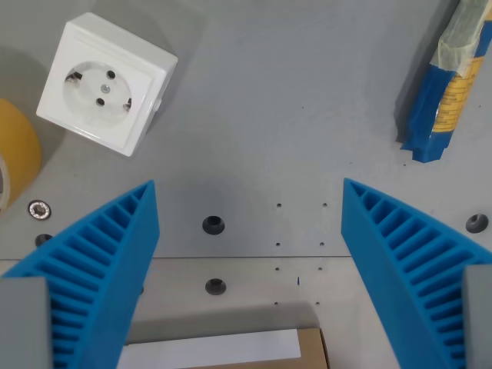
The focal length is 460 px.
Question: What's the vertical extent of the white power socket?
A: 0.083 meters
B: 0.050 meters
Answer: B

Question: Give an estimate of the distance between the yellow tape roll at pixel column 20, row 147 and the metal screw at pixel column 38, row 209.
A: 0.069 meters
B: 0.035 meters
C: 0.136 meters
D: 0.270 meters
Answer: A

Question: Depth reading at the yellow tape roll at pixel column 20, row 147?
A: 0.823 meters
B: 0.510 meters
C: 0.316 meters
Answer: C

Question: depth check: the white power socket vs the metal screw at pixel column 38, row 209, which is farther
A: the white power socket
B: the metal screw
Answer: B

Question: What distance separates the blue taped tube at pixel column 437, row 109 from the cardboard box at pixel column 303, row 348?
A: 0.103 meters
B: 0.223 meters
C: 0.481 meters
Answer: B

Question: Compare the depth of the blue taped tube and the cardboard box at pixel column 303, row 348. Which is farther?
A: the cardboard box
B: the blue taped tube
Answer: A

